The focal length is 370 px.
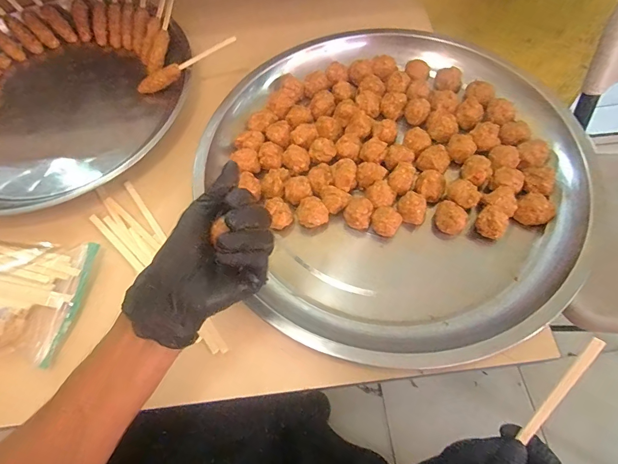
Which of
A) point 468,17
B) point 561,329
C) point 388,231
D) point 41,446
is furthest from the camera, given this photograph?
point 561,329

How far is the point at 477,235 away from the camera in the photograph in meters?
0.449

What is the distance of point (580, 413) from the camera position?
1.216 metres

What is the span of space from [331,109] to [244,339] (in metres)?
0.335

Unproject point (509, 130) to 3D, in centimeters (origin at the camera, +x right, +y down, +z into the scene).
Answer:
(26.6, -13.5, 49.2)

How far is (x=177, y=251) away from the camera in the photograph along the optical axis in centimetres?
30.0

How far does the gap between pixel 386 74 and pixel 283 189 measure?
0.251 m

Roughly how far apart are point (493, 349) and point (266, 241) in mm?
247

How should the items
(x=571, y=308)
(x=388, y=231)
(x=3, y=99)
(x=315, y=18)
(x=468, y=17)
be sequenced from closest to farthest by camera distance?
(x=388, y=231)
(x=3, y=99)
(x=315, y=18)
(x=571, y=308)
(x=468, y=17)

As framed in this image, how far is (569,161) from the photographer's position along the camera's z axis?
458mm

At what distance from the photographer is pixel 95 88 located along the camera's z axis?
602 millimetres

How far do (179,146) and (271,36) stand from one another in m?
0.292

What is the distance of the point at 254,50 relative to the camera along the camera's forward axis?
2.144ft

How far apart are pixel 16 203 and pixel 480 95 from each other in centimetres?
65.3

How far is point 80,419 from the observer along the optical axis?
283 mm

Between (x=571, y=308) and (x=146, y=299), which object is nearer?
(x=146, y=299)

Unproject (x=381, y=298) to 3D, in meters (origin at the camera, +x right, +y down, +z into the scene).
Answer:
(0.137, 0.126, 0.701)

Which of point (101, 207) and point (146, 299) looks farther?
point (101, 207)

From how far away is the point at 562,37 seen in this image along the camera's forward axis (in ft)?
3.156

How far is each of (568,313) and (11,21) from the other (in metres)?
1.192

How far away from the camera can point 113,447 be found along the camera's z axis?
0.301m

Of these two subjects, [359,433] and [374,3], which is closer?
[374,3]

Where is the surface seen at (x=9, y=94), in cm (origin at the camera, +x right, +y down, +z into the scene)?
(-48.2, -22.1, 59.7)
